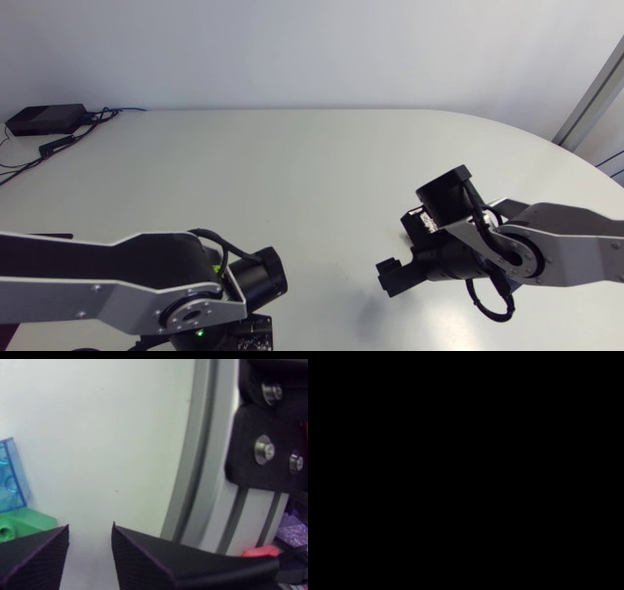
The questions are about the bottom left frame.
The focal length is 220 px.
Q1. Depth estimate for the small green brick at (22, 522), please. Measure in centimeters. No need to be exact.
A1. 9 cm

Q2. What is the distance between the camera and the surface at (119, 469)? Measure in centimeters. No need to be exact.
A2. 12 cm

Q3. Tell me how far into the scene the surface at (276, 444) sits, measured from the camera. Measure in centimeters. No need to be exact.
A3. 11 cm

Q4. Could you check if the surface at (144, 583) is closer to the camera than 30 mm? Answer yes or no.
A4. no

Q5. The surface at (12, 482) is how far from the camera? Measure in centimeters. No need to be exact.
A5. 8 cm

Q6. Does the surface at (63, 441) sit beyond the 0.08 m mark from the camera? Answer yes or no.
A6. yes

